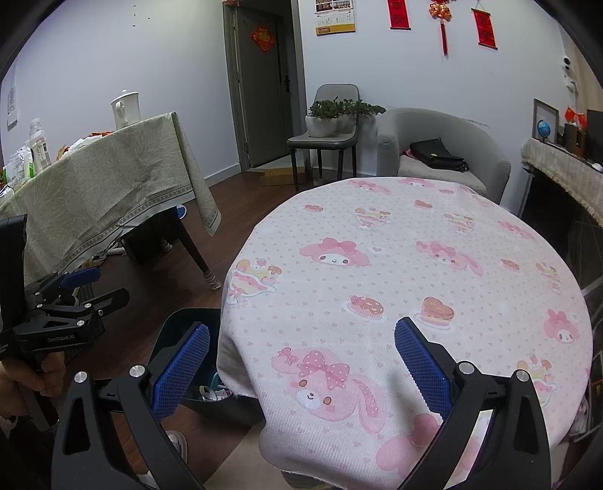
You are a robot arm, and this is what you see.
Which one is deeper in the image, the surface at (467, 230) or the surface at (407, 100)? surface at (407, 100)
I'm trying to figure out if the surface at (409, 246) or the surface at (370, 294) is closer to the camera. Which? surface at (370, 294)
Could you check which is nearer to the camera, the surface at (186, 89) or the surface at (108, 210)? surface at (108, 210)
Let me know the depth of the surface at (161, 109). Measure in cm. Number only. 136.8
Find the distance between the surface at (467, 230) and the surface at (108, 210). Measure in cm. Number only. 76.7
Say how far the surface at (186, 89) is from the surface at (370, 294). Measure in cm. Number only. 222.8
What distance separates the surface at (161, 109) from the surface at (407, 100) in cm? Number only. 189.4
